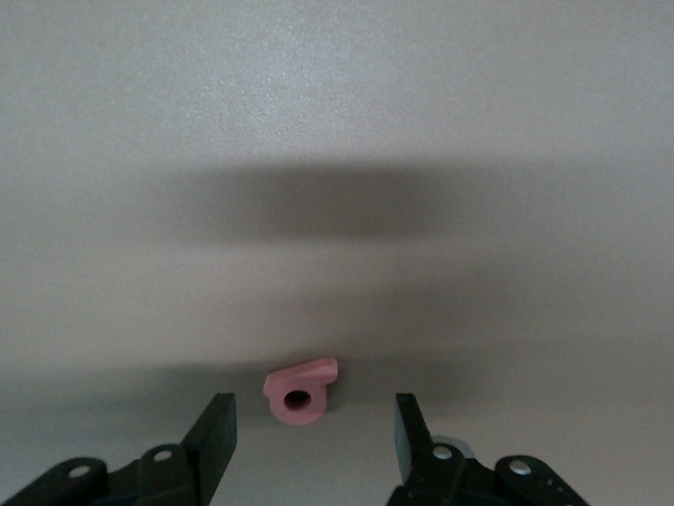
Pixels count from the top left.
Work out how far the surface at (268, 454) is from the camera's viewpoint.
=> 19.1 centimetres.
At what distance from the camera does the surface at (404, 251) appear?
=> 16.5 centimetres.
Depth reading at the surface at (207, 183)?
=> 15.5 centimetres.
Taking depth into account, what's the distance between the surface at (609, 103) and the surface at (40, 339)?
=> 24.6 centimetres.
depth of the surface at (40, 339)
=> 17.0 centimetres.
Now find how far the surface at (404, 251) is from the surface at (513, 49).
=> 8.3 centimetres.
